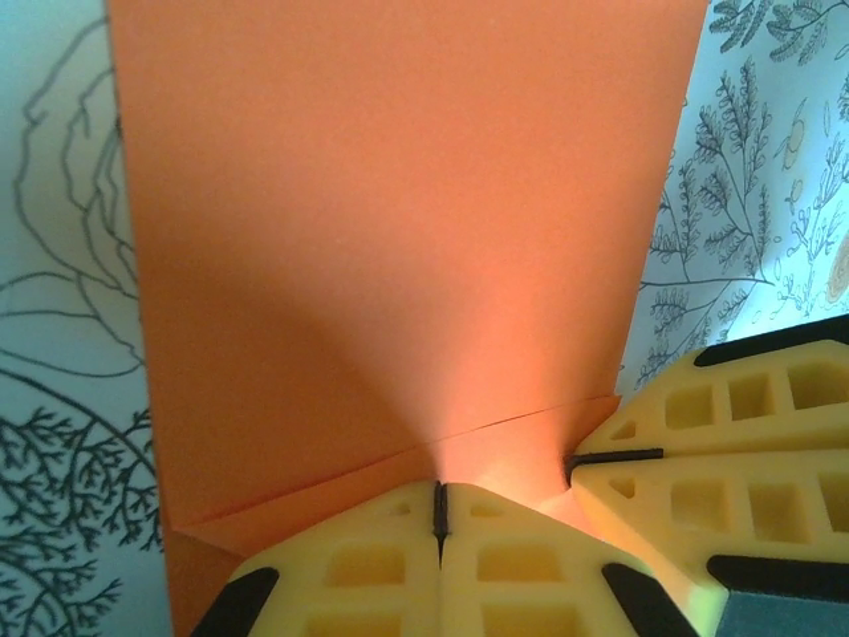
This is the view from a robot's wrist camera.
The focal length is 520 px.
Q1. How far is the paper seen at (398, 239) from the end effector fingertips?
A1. About 2.0 inches straight-line.

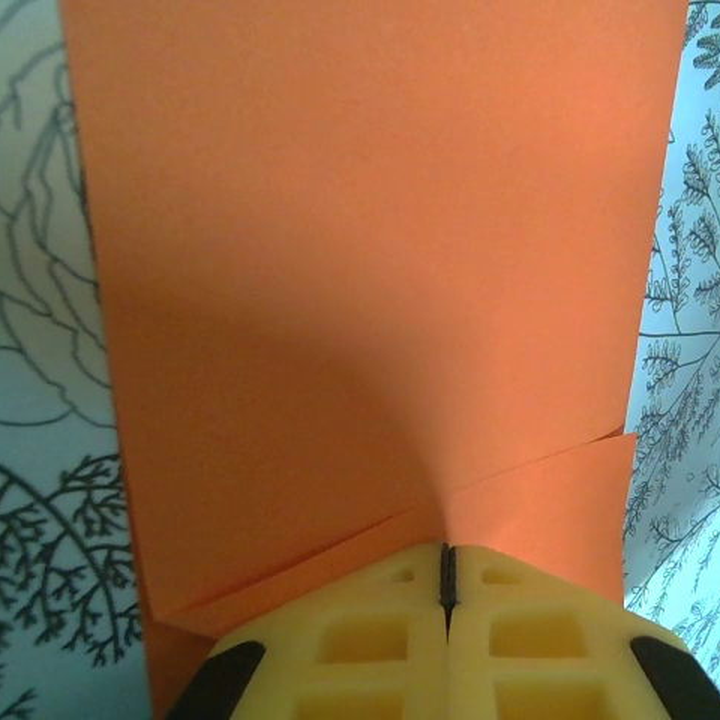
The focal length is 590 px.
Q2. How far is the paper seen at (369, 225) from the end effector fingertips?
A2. About 2.2 inches straight-line.

